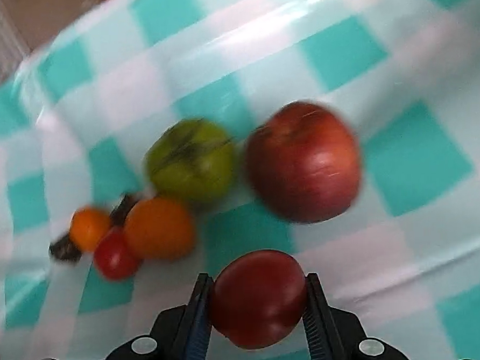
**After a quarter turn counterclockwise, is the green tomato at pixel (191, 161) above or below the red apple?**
below

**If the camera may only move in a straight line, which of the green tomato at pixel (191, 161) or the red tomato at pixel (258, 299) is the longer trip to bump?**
the green tomato

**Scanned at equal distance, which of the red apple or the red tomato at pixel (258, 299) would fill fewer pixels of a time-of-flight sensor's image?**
the red tomato

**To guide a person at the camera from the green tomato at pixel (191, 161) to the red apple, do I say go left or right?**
right

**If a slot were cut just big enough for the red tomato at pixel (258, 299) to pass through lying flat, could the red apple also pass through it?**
no

